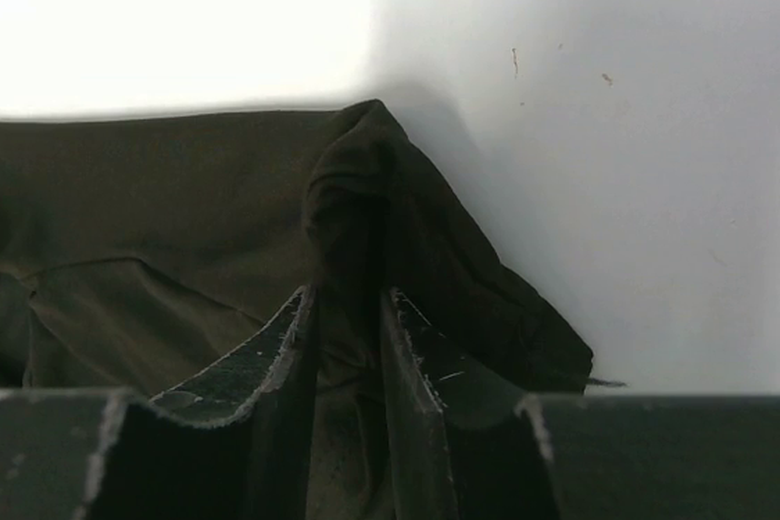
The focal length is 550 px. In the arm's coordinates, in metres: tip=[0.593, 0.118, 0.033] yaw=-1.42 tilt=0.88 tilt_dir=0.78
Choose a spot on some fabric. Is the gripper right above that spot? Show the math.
Fabric: pixel (79, 253)
Where the gripper would land: (348, 293)
Error right in the picture ≈ -0.141 m
Error up in the picture ≈ -0.008 m, ignoring height (the point only appears above the landing spot because of the viewpoint)
Picture right, in the arm's axes = (cos(yaw), sin(yaw)) = (cos(-1.42), sin(-1.42)) = (0.150, -0.989)
Picture up, in the arm's axes = (-sin(yaw), cos(yaw)) = (0.989, 0.150)
Move = error right * picture right + error up * picture up = -0.141 * (0.150, -0.989) + (-0.008) * (0.989, 0.150) = (-0.029, 0.138) m
Target = tip + move = (0.593, 0.118) + (-0.029, 0.138) = (0.564, 0.256) m
Length of the move = sqrt((-0.029)^2 + 0.138^2) = 0.141 m
Lined up (within 0.02 m)? 0.141 >= 0.02, so no
